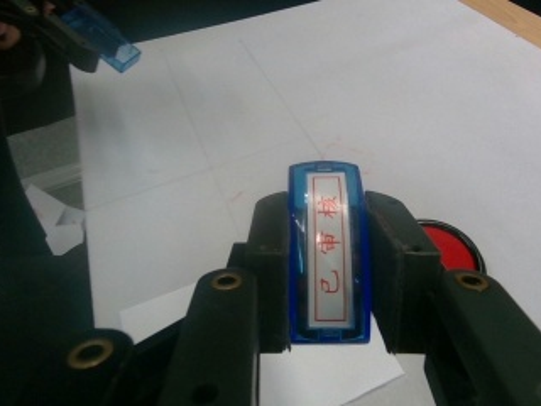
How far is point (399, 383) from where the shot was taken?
20.2cm

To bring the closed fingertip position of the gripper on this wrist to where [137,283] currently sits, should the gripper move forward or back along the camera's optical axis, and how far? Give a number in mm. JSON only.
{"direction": "forward", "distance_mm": 148}

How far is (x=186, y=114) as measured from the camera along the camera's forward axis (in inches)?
14.64

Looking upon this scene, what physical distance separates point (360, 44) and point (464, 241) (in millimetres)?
283

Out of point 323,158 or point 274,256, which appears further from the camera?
point 323,158

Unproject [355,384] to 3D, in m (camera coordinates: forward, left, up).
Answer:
(0.205, -0.049, -0.103)

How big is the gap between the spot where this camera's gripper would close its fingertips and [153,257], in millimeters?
192

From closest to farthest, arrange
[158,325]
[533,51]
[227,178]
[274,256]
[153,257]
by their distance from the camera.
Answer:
[274,256] < [158,325] < [153,257] < [227,178] < [533,51]

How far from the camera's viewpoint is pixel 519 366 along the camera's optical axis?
48mm

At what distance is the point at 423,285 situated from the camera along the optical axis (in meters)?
0.072

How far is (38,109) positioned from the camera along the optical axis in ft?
4.174

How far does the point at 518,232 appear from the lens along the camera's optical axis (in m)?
0.254

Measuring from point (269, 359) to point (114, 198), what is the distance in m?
0.185

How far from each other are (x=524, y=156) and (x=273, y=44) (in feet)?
0.973

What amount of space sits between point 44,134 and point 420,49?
1380mm

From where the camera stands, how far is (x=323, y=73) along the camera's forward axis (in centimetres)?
39.6

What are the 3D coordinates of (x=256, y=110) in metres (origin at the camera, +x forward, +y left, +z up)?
(0.367, 0.014, 0.092)

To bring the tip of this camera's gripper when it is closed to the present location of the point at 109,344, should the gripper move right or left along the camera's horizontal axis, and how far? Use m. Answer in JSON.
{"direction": "left", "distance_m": 0.042}

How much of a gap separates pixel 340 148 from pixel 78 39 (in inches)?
8.45

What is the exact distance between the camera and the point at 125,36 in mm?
281

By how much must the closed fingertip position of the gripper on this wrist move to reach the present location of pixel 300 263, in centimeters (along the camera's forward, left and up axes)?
(-2.7, 0.9, -0.8)

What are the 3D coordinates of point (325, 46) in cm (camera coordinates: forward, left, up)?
(42.9, -6.5, 18.5)

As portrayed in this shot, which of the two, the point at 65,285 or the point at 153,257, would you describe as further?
the point at 65,285

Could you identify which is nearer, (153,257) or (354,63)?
(153,257)

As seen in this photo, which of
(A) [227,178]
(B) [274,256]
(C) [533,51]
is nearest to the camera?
(B) [274,256]

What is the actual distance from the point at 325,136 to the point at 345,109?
0.144 feet

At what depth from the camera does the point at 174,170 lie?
0.326 m
